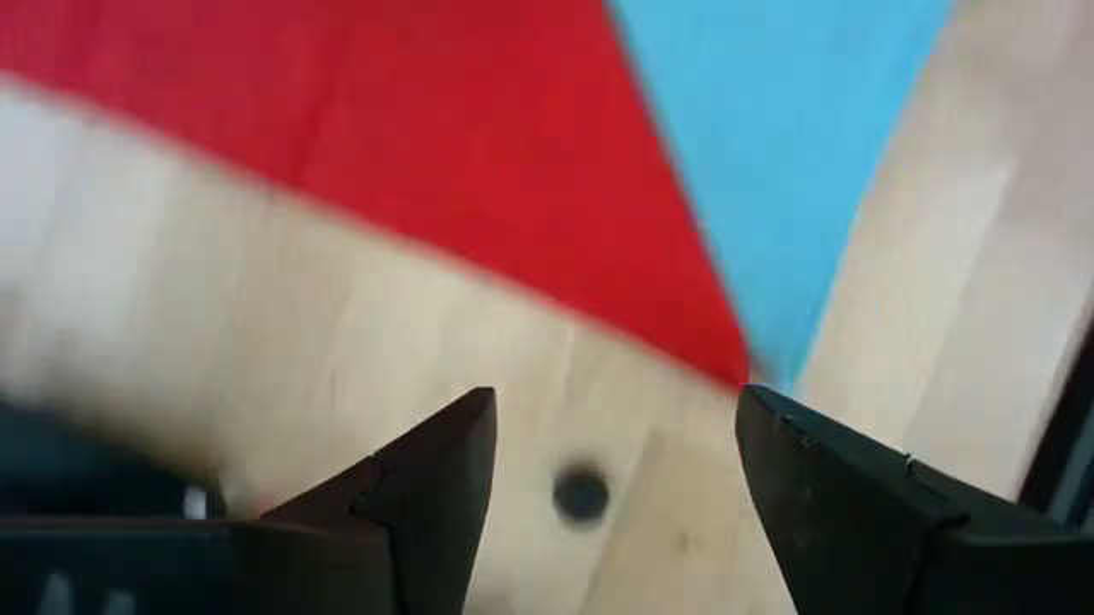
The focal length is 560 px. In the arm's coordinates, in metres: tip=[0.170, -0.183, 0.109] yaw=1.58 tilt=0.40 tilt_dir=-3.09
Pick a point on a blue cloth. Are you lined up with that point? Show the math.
Blue cloth: at (787, 118)
Going straight down, the gripper lands at: (582, 376)
Gap right in the picture ≈ 0.082 m
Gap up in the picture ≈ 0.103 m
Picture right, in the arm's axes = (cos(yaw), sin(yaw)) = (cos(1.58), sin(1.58)) = (-0.009, 1.000)
Picture up, in the arm's axes = (-sin(yaw), cos(yaw)) = (-1.000, -0.009)
Move = gap right × picture right + gap up × picture up = 0.082 × (-0.009, 1.000) + 0.103 × (-1.000, -0.009) = (-0.104, 0.081) m
New position = tip + move = (0.170, -0.183) + (-0.104, 0.081) = (0.066, -0.102) m
Length of the move = √((-0.104)² + 0.081²) = 0.132 m
Lined up (within 0.02 m)? 0.132 ≥ 0.02, so no
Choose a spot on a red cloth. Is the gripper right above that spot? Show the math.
Red cloth: at (394, 154)
Going straight down, the gripper lands at: (582, 376)
Gap right in the picture ≈ -0.079 m
Gap up in the picture ≈ 0.093 m
Picture right, in the arm's axes = (cos(yaw), sin(yaw)) = (cos(1.58), sin(1.58)) = (-0.009, 1.000)
Picture up, in the arm's axes = (-sin(yaw), cos(yaw)) = (-1.000, -0.009)
Move = gap right × picture right + gap up × picture up = -0.079 × (-0.009, 1.000) + 0.093 × (-1.000, -0.009) = (-0.092, -0.080) m
New position = tip + move = (0.170, -0.183) + (-0.092, -0.080) = (0.078, -0.263) m
Length of the move = √((-0.092)² + (-0.080)²) = 0.122 m
Lined up (within 0.02 m)? 0.122 ≥ 0.02, so no
